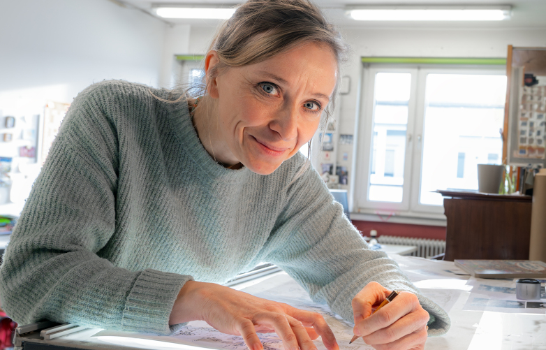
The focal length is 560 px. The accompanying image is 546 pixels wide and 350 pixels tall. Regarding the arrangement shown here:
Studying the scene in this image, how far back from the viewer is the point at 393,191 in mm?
6188

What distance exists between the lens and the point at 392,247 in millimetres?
4891

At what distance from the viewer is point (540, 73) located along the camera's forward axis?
4.00 m

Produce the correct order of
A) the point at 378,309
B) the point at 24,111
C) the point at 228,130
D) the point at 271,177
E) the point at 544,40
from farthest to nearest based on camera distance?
the point at 544,40 > the point at 24,111 > the point at 271,177 > the point at 228,130 > the point at 378,309

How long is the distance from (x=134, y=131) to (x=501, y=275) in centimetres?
88

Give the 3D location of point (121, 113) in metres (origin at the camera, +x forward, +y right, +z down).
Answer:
(0.92, -0.25, -0.10)

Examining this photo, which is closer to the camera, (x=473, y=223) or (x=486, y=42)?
(x=473, y=223)

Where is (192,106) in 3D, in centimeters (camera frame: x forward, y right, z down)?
(106, -15, -13)

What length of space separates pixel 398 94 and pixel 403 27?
0.71 m

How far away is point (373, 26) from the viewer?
606cm

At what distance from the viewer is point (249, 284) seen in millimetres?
1155

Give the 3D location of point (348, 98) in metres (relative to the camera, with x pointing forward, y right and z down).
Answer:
(6.12, 0.81, -0.83)

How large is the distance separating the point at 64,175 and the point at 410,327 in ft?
1.68

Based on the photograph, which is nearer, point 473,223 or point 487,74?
point 473,223

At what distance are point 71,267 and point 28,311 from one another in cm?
8

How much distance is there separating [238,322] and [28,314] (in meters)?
0.28

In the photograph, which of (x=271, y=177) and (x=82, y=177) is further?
(x=271, y=177)

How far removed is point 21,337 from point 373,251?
2.08 ft

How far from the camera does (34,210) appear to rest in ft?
2.50

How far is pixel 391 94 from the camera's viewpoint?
6.21m

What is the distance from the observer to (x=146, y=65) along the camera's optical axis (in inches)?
244

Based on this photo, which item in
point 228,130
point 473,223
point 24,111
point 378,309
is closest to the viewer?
point 378,309

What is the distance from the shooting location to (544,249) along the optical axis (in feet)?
7.08
